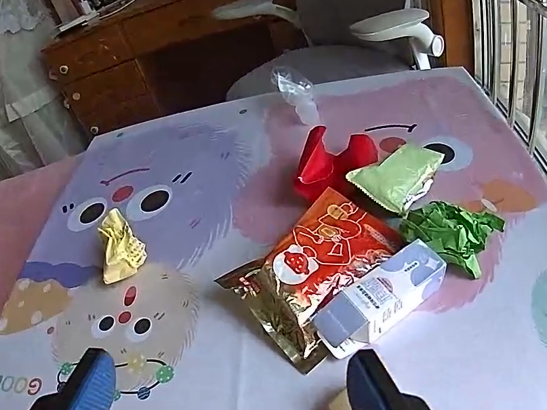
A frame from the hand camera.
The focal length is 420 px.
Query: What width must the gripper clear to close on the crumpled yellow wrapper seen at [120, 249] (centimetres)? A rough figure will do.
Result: ~5 cm.
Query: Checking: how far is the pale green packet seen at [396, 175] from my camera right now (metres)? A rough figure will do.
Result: ~0.40 m.
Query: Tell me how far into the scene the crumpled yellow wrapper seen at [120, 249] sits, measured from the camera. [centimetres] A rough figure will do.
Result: ~45 cm.
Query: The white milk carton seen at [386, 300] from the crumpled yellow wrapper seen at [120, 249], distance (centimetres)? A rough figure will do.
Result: ~29 cm.
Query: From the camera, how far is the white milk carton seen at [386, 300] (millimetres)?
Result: ~306 mm.
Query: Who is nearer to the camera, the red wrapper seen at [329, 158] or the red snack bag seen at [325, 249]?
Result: The red snack bag.
